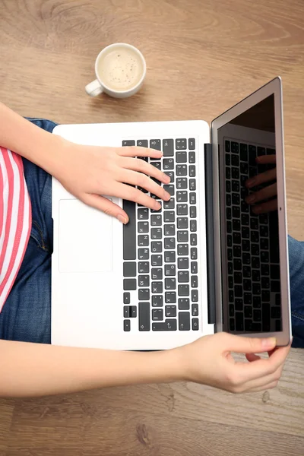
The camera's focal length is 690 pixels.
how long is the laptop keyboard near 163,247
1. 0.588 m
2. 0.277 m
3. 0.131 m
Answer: 2. 0.277 m
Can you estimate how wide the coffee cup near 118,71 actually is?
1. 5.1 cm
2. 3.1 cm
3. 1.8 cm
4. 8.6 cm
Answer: 4. 8.6 cm
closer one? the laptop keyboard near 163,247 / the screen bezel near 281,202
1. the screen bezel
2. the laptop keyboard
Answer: 1. the screen bezel
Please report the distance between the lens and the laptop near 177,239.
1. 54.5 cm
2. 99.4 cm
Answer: 2. 99.4 cm
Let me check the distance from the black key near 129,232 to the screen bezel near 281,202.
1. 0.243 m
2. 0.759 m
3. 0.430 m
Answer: 1. 0.243 m
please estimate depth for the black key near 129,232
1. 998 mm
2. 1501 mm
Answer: 1. 998 mm
